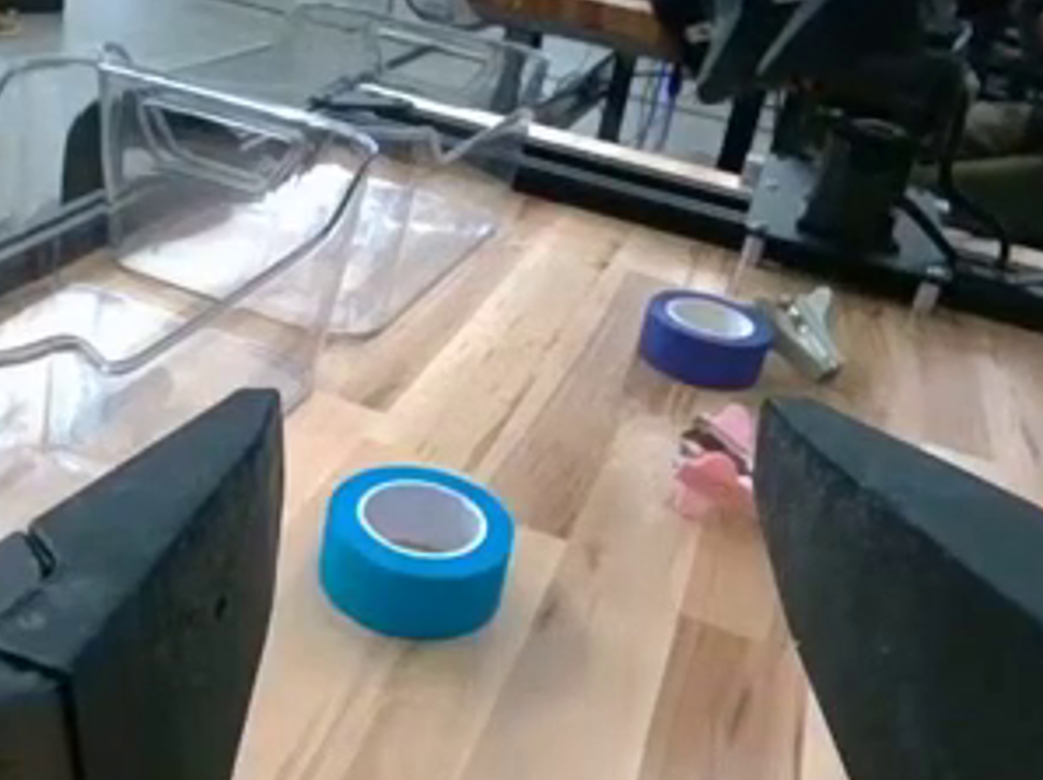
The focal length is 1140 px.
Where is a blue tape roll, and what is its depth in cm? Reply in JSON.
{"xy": [421, 533], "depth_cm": 37.0}
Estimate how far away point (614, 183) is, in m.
0.785
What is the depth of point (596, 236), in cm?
72.5
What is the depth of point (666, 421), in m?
0.512
